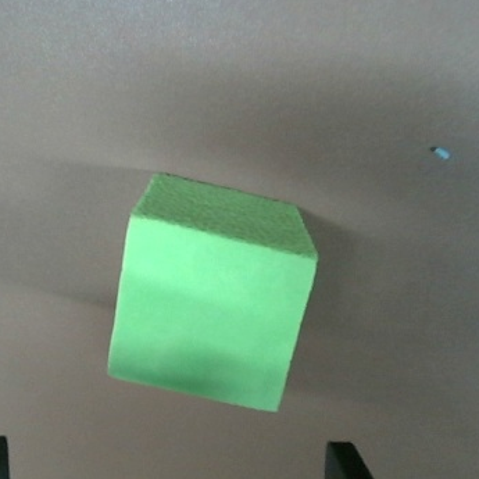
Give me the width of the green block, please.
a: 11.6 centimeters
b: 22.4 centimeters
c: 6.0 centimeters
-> c
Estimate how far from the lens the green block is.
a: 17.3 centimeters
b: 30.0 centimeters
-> a
